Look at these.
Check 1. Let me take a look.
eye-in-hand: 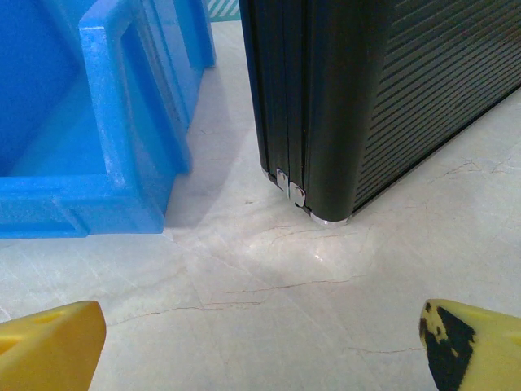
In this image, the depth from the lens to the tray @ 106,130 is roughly 5.2in.
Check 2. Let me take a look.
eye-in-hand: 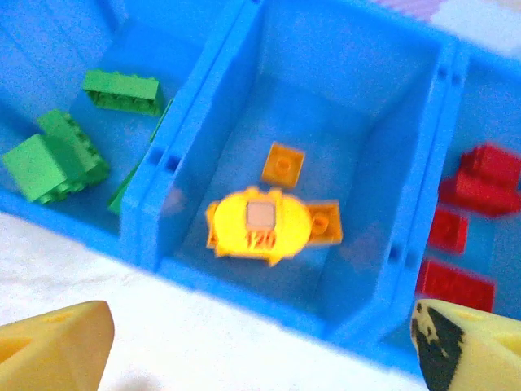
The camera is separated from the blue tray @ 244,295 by 8.8in.
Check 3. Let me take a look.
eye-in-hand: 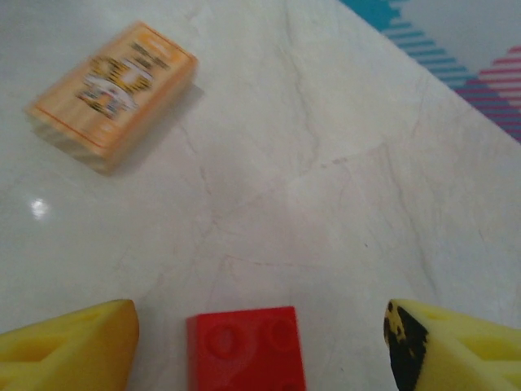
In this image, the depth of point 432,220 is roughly 6.6in.
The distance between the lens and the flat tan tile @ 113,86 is 4.5in.
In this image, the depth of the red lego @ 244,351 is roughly 3.5in.
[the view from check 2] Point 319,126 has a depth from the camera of 12.7in.
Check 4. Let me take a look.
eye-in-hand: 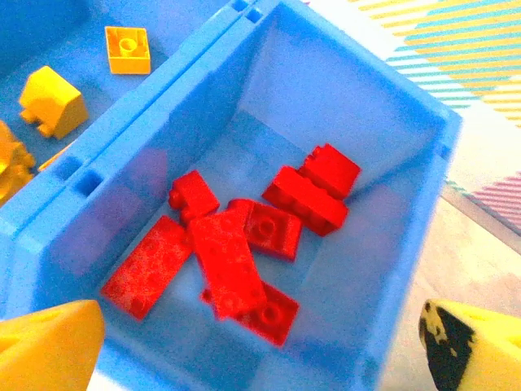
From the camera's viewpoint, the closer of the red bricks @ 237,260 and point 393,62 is the red bricks @ 237,260.
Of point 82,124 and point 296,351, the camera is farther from point 82,124.
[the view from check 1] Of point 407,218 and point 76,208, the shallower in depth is point 76,208.
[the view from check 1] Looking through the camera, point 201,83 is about 11.4in away.
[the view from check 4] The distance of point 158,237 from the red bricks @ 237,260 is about 2.2in.
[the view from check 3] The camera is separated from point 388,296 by 5.4in.
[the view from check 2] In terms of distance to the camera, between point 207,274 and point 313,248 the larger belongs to point 313,248.
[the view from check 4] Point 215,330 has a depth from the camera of 8.8in.
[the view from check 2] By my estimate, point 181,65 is 12.6in from the camera.
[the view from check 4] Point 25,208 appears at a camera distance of 4.6in.
